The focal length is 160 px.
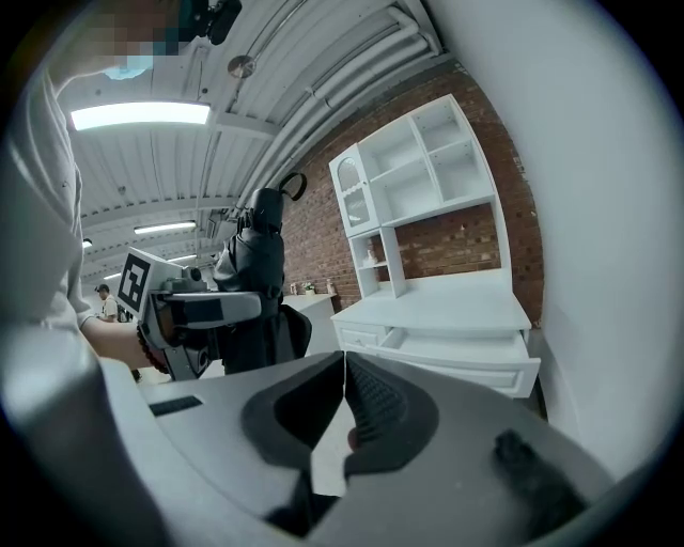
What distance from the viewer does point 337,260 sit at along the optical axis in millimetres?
1885

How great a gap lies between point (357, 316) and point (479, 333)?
0.656 meters

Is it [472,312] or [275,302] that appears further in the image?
[472,312]

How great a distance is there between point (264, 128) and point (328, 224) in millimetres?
1470

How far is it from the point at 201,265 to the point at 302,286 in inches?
152.16

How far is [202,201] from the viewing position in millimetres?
2596

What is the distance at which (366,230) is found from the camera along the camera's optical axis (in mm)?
1163

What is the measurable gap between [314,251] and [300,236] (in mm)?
363

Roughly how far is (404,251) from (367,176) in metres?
0.685

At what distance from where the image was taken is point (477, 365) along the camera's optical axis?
1.180 feet

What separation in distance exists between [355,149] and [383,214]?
0.559m

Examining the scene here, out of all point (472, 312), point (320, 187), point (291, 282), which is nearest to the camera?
point (472, 312)

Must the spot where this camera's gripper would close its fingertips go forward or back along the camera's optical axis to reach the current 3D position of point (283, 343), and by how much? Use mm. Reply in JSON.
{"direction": "forward", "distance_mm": 83}

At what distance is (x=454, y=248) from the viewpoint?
1064 millimetres

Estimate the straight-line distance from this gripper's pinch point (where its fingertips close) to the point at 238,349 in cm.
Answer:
12.8

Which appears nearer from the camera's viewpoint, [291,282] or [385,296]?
[385,296]

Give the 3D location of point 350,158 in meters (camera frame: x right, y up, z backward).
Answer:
(0.059, 0.884, -1.133)

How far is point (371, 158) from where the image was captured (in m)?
1.177

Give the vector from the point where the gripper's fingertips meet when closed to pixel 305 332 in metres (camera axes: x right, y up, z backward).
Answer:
(-0.047, -0.038, -0.114)

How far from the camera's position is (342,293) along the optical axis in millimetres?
1924

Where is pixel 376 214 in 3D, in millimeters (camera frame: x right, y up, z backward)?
(239, 391, -1082)

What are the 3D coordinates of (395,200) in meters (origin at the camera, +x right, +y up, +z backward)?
(0.436, 0.570, -1.224)

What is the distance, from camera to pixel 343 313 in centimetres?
109.8

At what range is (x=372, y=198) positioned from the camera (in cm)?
107.9

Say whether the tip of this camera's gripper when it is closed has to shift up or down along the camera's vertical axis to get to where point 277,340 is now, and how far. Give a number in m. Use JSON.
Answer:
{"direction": "down", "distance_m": 0.033}

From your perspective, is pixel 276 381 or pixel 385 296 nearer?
pixel 276 381

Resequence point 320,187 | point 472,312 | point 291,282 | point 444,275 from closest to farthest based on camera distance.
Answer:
point 472,312
point 444,275
point 320,187
point 291,282
